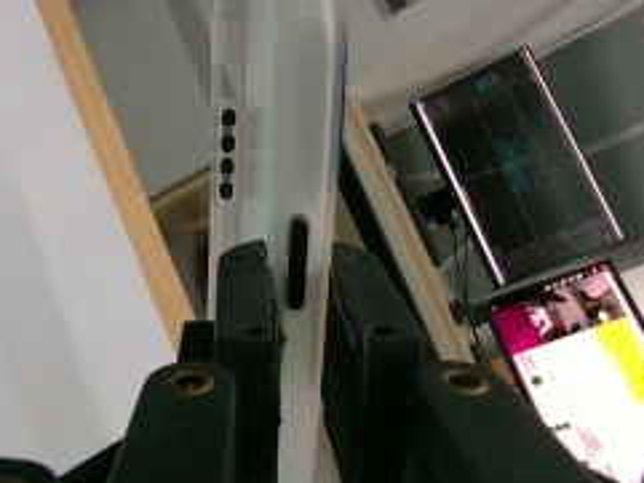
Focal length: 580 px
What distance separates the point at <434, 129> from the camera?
180 centimeters
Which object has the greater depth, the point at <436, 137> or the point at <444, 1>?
The point at <436, 137>
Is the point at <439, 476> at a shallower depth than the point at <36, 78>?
Yes
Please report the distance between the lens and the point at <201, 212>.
179 centimeters
